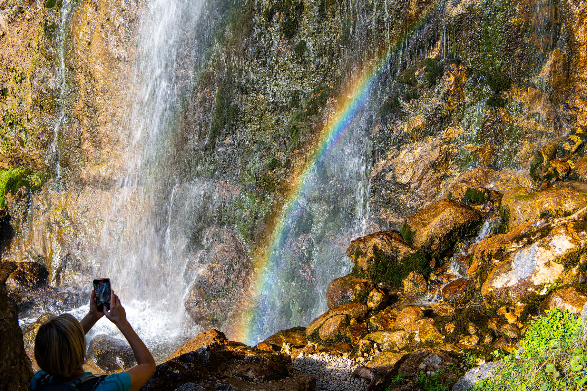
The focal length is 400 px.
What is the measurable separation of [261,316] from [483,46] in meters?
9.00

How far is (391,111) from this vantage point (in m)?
10.7

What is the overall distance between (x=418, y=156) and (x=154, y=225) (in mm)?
8284

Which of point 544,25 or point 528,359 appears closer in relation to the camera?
point 528,359

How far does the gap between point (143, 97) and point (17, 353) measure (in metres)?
11.2

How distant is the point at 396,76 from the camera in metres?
10.7

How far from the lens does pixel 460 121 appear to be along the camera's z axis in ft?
33.3

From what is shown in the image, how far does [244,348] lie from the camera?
19.5ft

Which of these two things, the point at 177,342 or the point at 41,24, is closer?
the point at 177,342

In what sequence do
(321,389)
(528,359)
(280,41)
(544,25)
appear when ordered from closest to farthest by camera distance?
(528,359), (321,389), (544,25), (280,41)

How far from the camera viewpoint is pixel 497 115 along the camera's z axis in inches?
387

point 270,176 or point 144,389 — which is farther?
point 270,176

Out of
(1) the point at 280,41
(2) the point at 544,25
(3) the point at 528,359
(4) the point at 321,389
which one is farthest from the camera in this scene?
(1) the point at 280,41

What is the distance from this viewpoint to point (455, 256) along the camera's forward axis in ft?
27.3

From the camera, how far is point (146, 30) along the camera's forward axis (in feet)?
39.5

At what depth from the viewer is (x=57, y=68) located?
43.2 ft

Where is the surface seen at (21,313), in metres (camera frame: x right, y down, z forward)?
(-8.07, 3.50, 11.48)

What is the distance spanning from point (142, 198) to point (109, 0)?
618cm

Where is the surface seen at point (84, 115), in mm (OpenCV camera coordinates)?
(-7012, -2675, 13163)

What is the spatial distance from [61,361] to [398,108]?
1004 cm

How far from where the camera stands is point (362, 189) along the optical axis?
422 inches

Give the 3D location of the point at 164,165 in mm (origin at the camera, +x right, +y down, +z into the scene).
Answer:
(-4203, -966, 12779)

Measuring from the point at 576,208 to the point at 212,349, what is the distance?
6.40 meters
